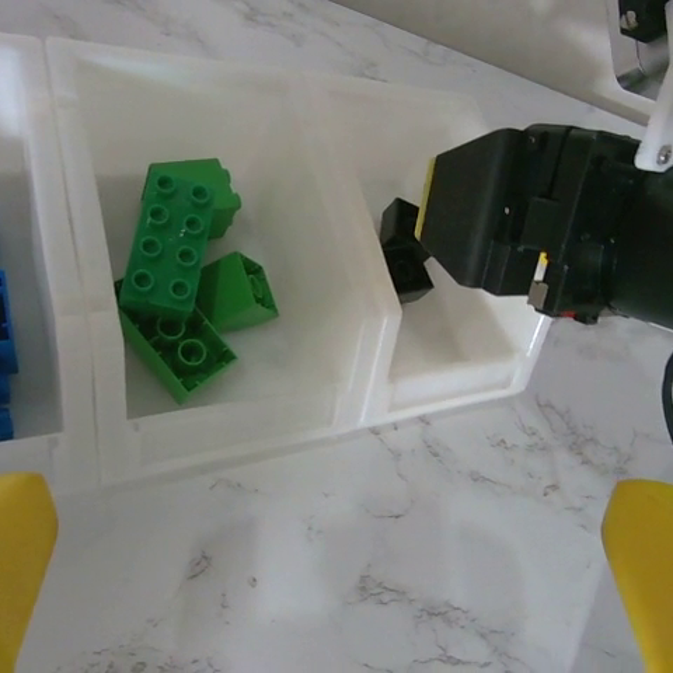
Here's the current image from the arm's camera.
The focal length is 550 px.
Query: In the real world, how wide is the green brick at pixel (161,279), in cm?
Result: 3.1 centimeters
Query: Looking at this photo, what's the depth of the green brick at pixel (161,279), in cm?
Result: 24.2 centimeters
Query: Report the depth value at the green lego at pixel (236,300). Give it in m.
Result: 0.274 meters
